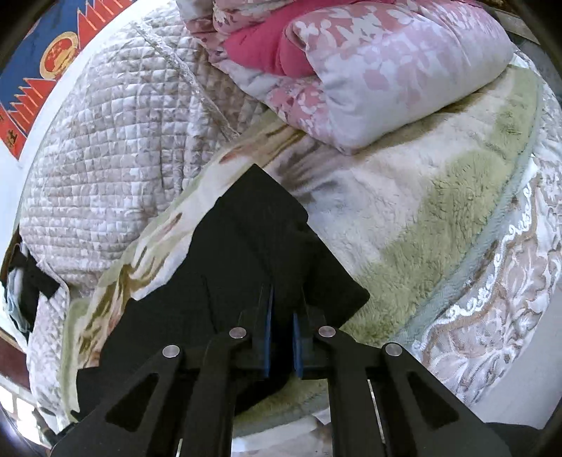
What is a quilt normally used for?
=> Keeping warm in bed
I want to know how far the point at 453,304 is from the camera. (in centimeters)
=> 9 cm
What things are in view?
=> Black cloth, patterned blanket, pink floral bedding, pale quilted cover, dark gripper fingers
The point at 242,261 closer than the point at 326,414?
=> no
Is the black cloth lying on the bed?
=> Yes, it is.
